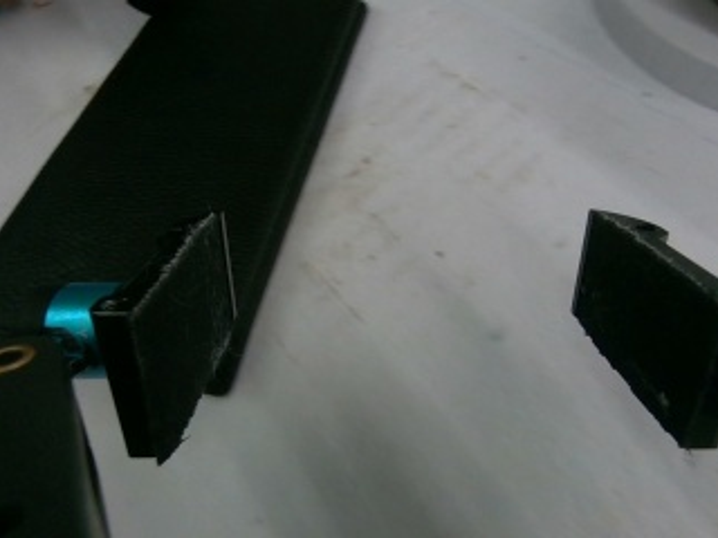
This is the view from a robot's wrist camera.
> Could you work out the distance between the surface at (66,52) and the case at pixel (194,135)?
I get 12.7 cm.
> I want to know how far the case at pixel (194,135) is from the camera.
The camera is 17.3 cm from the case at pixel (194,135).
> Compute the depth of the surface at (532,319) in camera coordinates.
Estimated at 14.2 cm.
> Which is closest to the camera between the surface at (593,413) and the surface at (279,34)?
The closer one is the surface at (593,413).
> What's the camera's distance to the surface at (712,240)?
That's 14.8 cm.
